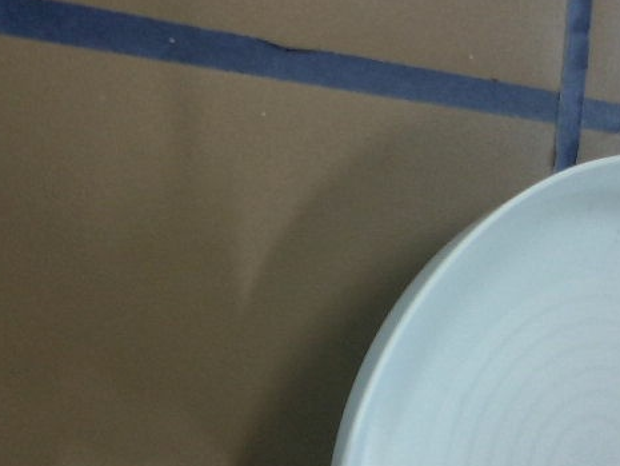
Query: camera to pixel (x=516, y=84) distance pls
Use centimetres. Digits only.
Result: 18.6
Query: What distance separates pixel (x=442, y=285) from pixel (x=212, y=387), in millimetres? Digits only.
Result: 65
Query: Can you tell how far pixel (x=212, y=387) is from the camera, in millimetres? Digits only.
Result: 158
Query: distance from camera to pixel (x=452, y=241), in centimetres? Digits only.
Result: 16.7
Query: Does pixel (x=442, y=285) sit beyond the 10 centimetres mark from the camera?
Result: yes
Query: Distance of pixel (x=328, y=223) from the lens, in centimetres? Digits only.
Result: 16.6
